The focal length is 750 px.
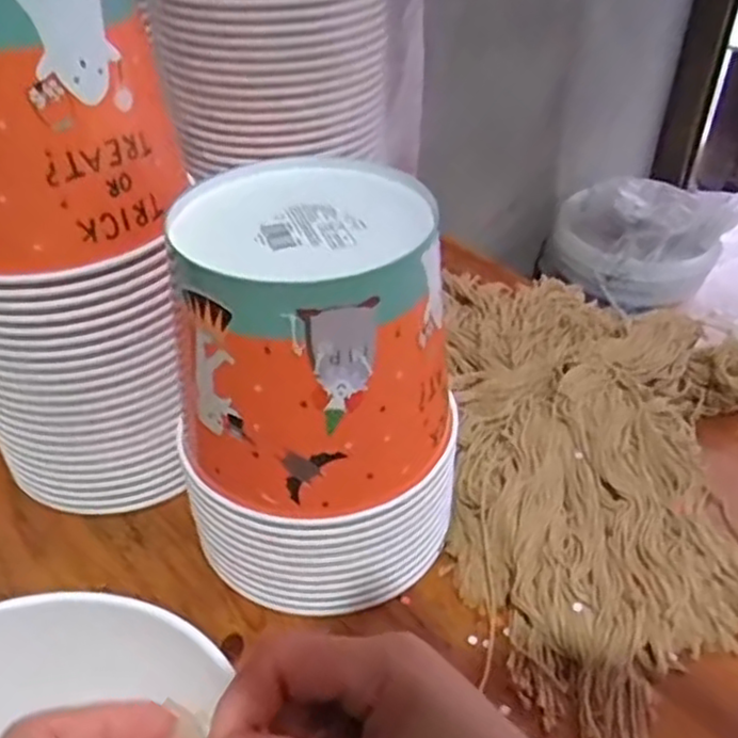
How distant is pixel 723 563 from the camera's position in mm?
434

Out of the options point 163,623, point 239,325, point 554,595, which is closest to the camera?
point 163,623

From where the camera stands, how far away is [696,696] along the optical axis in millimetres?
390

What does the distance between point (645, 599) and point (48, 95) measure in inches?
15.83

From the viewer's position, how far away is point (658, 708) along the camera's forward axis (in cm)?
38.0

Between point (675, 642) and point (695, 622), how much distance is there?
1.8cm

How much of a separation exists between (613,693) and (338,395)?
0.697 ft

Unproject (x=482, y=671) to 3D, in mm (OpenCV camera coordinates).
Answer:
(62, 166, 404)

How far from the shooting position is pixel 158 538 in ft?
1.562

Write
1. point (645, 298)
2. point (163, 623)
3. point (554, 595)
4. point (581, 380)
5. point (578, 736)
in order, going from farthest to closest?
point (645, 298), point (581, 380), point (554, 595), point (578, 736), point (163, 623)

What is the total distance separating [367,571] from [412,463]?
0.284 feet

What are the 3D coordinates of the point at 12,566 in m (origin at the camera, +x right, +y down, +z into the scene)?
(-0.223, 0.124, 0.460)

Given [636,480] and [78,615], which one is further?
[636,480]

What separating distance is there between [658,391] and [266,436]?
12.41 inches

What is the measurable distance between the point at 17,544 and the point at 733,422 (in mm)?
506

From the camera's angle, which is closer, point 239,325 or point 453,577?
point 239,325

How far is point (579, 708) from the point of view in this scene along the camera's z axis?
0.381 meters

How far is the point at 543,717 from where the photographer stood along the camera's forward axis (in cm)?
37.9

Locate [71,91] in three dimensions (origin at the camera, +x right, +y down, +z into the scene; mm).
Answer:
(-140, -131, 357)

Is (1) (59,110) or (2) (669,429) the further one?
(2) (669,429)

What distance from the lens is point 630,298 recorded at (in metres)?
1.406

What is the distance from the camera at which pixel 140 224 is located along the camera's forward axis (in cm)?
40.5

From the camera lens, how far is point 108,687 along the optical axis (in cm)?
27.8
